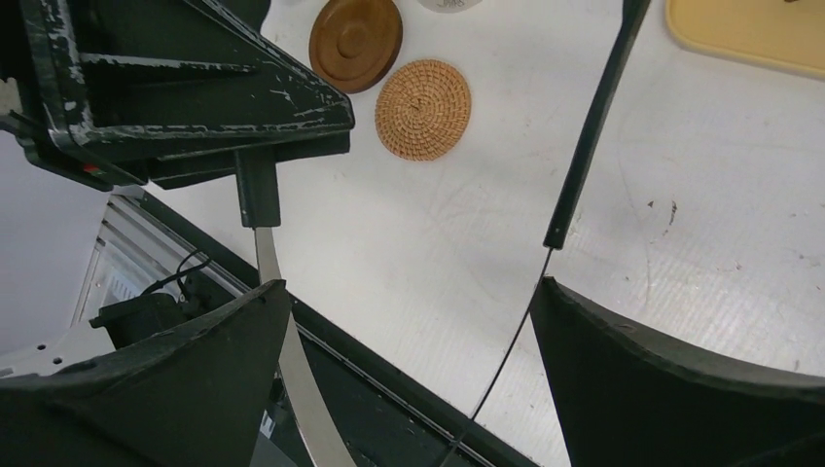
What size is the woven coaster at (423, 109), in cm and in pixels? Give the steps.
Real size ≈ 9.8 cm
Edges: (423, 59), (423, 161)
Size in the image = 161 - 59 = 102 px
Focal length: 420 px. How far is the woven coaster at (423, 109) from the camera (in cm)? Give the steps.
Distance = focal length · real size / size in the image = 420 · 9.8 / 102 = 40.4 cm
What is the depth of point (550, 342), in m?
0.130
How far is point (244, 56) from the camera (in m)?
0.141
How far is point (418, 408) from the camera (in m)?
0.405
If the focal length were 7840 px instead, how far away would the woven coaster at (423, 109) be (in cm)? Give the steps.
Distance = focal length · real size / size in the image = 7840 · 9.8 / 102 = 753.3 cm
